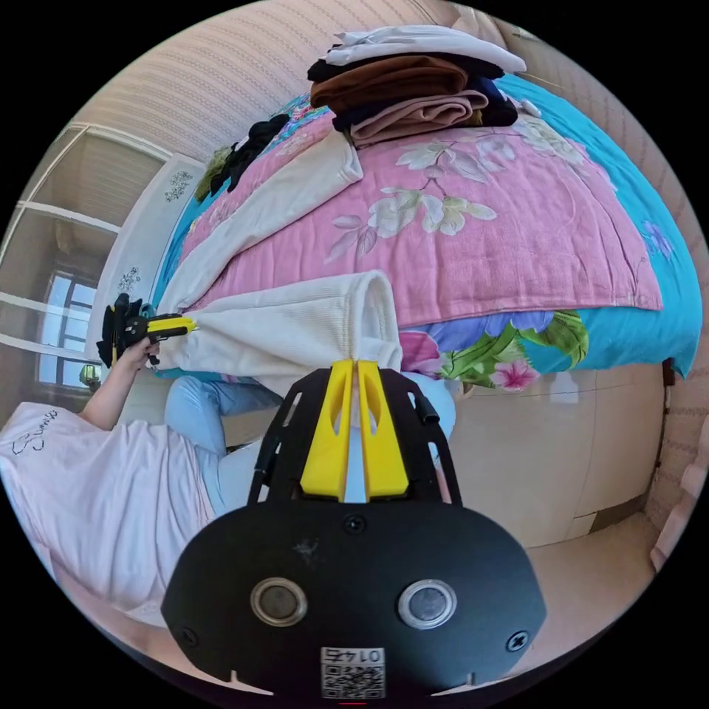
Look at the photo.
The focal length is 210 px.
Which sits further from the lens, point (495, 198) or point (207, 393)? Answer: point (207, 393)
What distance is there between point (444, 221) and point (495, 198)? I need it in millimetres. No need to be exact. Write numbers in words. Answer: seventy-four millimetres
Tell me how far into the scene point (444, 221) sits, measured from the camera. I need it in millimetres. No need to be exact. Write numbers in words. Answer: one hundred eighty-seven millimetres
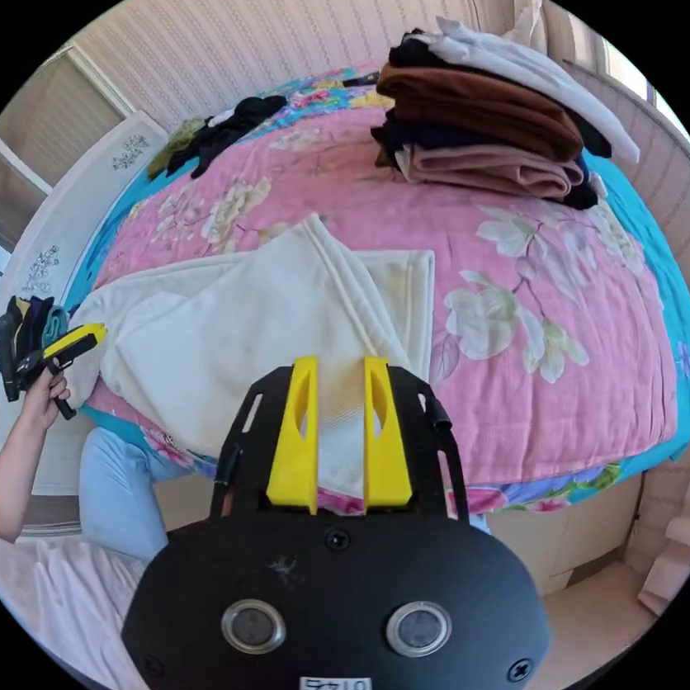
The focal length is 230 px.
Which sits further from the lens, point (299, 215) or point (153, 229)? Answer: point (153, 229)
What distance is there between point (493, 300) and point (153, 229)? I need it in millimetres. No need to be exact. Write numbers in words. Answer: seven hundred seventy-one millimetres
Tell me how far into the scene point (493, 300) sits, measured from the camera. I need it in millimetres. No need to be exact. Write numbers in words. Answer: two hundred two millimetres
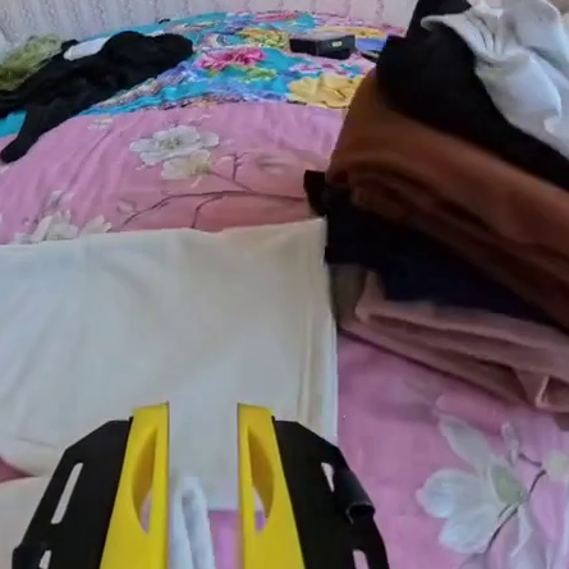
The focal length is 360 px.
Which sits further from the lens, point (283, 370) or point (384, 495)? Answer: point (283, 370)
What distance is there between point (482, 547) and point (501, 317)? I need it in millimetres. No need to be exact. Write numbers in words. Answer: one hundred forty-six millimetres
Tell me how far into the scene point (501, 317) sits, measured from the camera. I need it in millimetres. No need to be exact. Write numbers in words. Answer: two hundred sixteen millimetres
